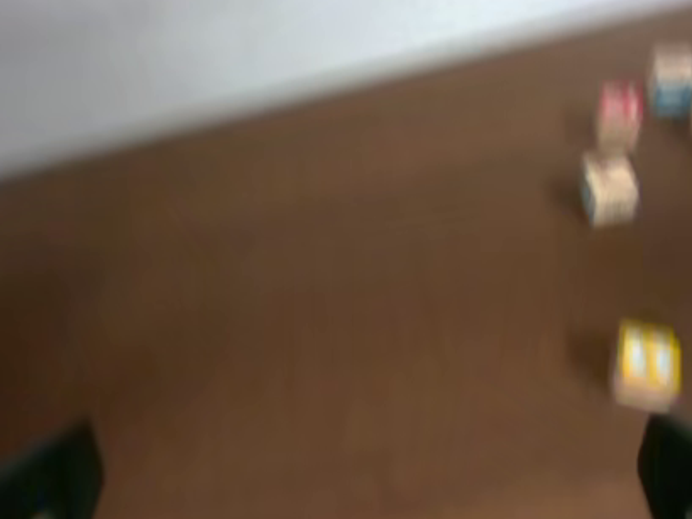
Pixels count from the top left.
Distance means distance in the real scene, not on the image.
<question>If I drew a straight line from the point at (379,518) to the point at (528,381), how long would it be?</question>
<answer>It comes to 0.127 m.</answer>
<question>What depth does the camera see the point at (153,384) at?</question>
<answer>It's about 0.417 m away.</answer>
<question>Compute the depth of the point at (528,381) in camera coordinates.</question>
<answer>Estimated at 0.355 m.</answer>
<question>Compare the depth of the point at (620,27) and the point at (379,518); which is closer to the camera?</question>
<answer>The point at (379,518) is closer to the camera.</answer>
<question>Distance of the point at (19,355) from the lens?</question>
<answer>0.461 m from the camera.</answer>
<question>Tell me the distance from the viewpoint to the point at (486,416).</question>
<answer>The point at (486,416) sits about 0.349 m away.</answer>
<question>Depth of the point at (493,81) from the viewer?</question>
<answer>Roughly 0.530 m from the viewpoint.</answer>
